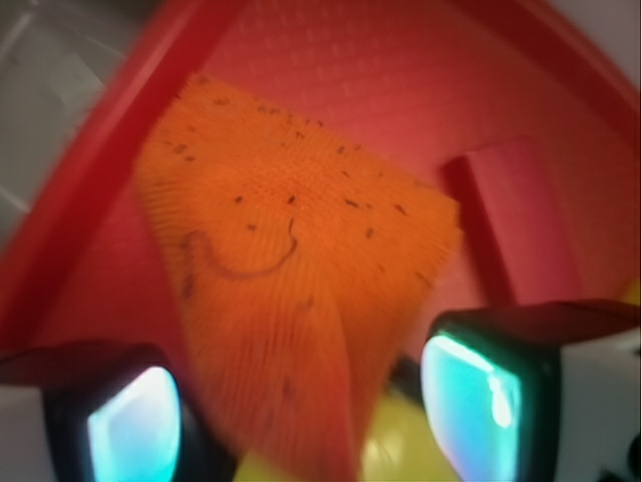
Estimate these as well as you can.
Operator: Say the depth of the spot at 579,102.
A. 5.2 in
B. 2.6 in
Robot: A
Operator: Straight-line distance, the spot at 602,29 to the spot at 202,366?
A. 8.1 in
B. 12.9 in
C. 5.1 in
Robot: A
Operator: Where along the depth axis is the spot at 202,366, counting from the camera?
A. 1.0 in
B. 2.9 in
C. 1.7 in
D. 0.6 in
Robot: B
